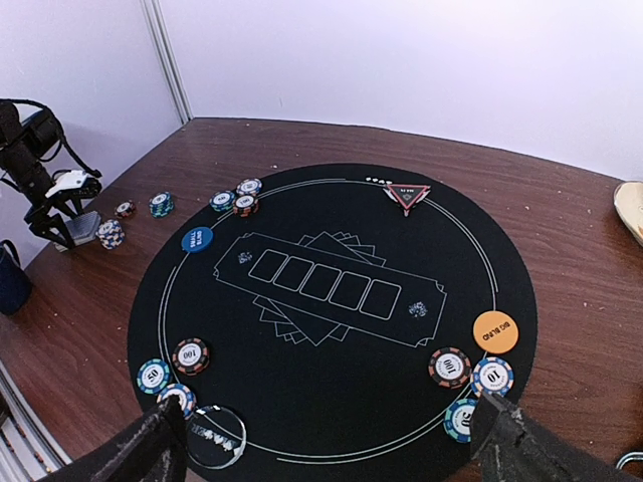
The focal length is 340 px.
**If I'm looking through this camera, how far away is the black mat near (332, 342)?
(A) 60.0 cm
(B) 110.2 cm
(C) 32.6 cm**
(C) 32.6 cm

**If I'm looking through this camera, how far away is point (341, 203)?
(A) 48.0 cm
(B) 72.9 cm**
(A) 48.0 cm

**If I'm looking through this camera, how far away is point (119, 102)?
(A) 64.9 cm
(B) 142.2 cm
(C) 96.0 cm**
(A) 64.9 cm

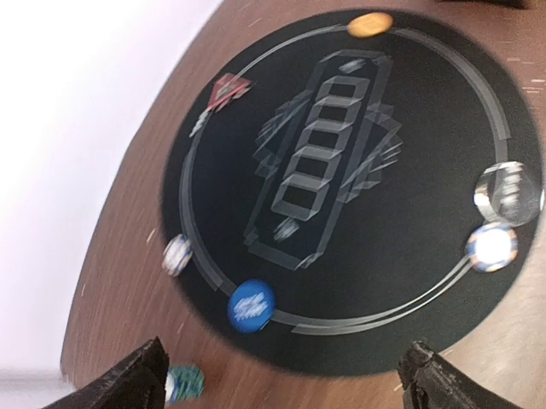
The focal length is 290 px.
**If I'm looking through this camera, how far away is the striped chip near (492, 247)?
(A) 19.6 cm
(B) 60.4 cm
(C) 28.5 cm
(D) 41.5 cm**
(A) 19.6 cm

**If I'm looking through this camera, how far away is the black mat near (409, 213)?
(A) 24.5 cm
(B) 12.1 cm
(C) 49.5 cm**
(A) 24.5 cm

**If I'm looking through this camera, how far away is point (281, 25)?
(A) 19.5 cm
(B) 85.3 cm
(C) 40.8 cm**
(C) 40.8 cm

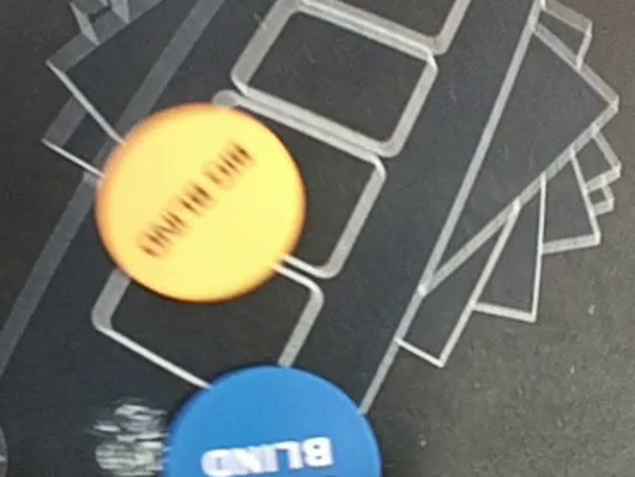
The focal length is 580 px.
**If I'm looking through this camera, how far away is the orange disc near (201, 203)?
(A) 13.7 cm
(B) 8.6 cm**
(A) 13.7 cm

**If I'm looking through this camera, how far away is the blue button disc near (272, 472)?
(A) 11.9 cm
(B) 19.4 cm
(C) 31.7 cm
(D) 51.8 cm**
(A) 11.9 cm

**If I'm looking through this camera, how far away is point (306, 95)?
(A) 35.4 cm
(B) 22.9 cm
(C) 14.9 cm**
(C) 14.9 cm

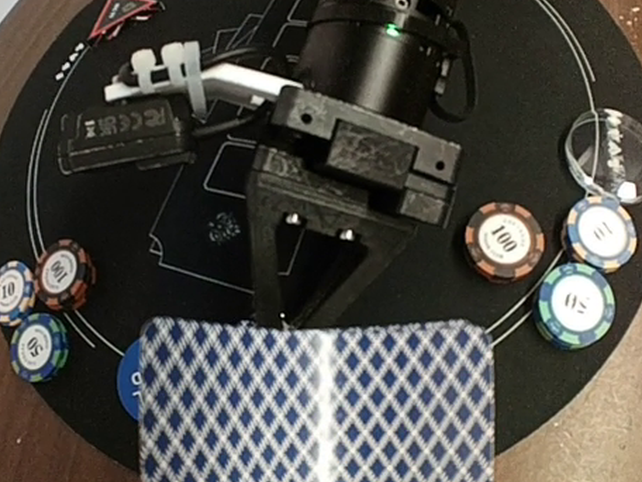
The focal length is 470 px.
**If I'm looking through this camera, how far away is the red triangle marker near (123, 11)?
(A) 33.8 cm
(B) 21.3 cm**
(A) 33.8 cm

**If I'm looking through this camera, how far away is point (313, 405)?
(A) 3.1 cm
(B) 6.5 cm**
(B) 6.5 cm

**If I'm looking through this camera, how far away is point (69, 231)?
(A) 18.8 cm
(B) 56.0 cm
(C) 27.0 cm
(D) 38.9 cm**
(C) 27.0 cm

